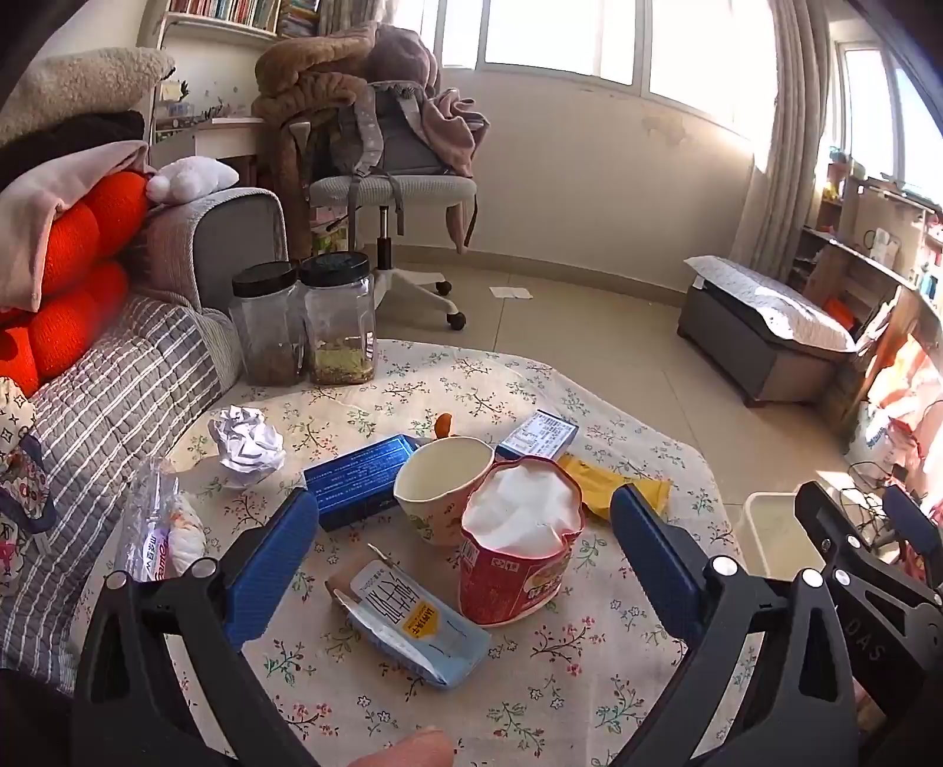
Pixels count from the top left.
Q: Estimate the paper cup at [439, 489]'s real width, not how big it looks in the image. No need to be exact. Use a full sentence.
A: The width across the paper cup at [439, 489] works out to 5 cm.
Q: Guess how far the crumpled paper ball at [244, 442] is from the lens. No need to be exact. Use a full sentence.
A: Seen from the camera, the crumpled paper ball at [244, 442] lies at a depth of 31 cm.
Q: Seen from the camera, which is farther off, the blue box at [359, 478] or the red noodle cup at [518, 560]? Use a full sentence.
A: Out of the blue box at [359, 478] and the red noodle cup at [518, 560], the one further from the camera is the blue box.
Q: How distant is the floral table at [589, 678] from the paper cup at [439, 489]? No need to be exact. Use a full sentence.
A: Taking depth into account, the paper cup at [439, 489] and the floral table at [589, 678] are 19 cm apart.
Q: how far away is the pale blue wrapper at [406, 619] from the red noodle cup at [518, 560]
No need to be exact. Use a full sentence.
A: In the real scene, the red noodle cup at [518, 560] and the pale blue wrapper at [406, 619] are separated by 9 cm, point to point.
